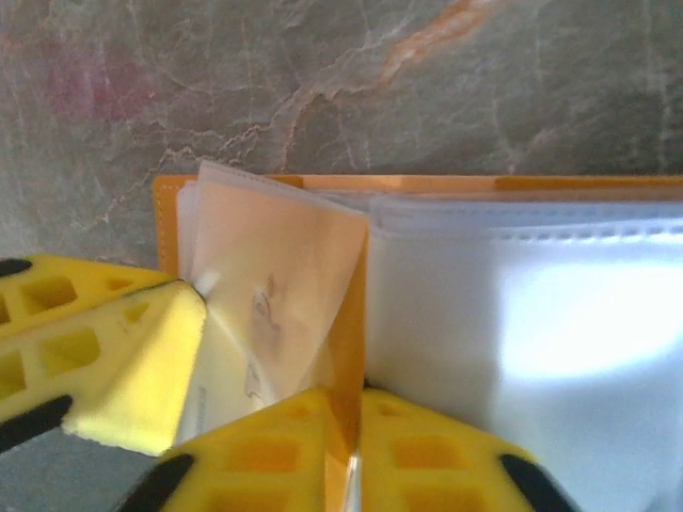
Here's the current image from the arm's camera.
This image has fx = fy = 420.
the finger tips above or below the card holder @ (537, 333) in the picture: below
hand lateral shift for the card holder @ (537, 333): 3.0 centimeters to the right
